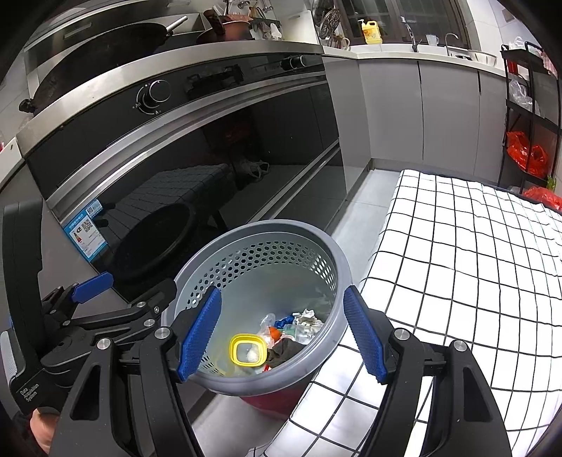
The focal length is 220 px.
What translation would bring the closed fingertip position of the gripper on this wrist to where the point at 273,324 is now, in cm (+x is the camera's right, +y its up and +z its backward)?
(-2.1, -15.3, -32.9)

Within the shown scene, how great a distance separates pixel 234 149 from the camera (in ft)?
1.384

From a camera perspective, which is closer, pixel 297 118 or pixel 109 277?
pixel 109 277

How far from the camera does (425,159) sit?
40.83 inches

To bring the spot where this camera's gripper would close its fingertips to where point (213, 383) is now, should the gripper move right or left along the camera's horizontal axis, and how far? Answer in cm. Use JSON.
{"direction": "left", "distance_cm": 7.0}

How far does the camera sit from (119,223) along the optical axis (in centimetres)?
26.4

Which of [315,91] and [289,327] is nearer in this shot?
[289,327]

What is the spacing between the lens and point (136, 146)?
0.846 ft

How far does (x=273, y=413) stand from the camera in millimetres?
392

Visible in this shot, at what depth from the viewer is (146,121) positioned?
254 millimetres

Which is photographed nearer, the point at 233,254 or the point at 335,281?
the point at 335,281

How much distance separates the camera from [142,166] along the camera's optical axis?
0.276 m

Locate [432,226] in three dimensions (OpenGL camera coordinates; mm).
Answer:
(239, 21, -281)

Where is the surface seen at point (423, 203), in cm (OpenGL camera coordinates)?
(25.3, 6.6, -32.4)

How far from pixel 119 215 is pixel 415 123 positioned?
137.0 cm

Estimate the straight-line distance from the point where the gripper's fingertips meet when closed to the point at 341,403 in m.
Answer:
0.131

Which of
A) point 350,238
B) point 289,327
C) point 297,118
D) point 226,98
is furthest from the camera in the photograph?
point 350,238

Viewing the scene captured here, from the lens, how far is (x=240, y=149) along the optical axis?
0.432 m

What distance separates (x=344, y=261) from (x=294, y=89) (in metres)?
0.540

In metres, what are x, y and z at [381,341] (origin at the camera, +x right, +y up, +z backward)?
(0.039, -0.039, -0.071)

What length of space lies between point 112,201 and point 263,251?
0.275 m

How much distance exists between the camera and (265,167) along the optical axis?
1.671 ft

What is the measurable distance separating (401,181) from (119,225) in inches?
20.70

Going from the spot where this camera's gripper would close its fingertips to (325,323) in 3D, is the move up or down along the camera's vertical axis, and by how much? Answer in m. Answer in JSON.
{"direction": "down", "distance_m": 0.045}

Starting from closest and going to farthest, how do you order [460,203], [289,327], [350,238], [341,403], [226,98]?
[341,403]
[460,203]
[226,98]
[289,327]
[350,238]

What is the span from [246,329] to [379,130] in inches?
50.75

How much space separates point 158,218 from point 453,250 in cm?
46.8
